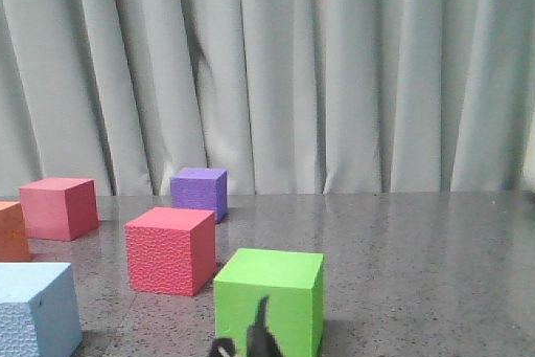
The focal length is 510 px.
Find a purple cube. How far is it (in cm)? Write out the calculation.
Position in the image: (198, 187)
Opposite edges: (171, 195), (226, 195)
Span in pixels = 226 - 171 = 55 px
True span ≈ 6.8 cm
Distance = focal length * true span / span in pixels = 510 * 6.8 / 55 = 63.1 cm
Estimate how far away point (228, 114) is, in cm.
75.5
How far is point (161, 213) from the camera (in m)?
0.467
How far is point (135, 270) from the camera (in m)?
0.446
